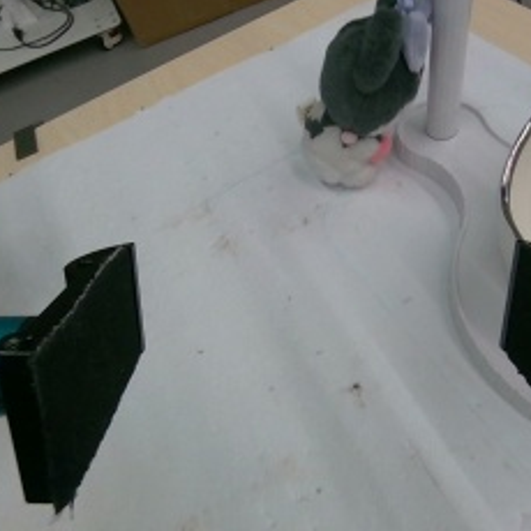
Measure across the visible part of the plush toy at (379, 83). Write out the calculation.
Actual size ≈ 5.2 cm
Edges: (325, 58), (413, 99)
Size in the image = √((413 - 325)² + (99 - 58)²) = 97 px
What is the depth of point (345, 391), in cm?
25.1
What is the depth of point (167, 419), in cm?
26.2
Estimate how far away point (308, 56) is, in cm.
43.2
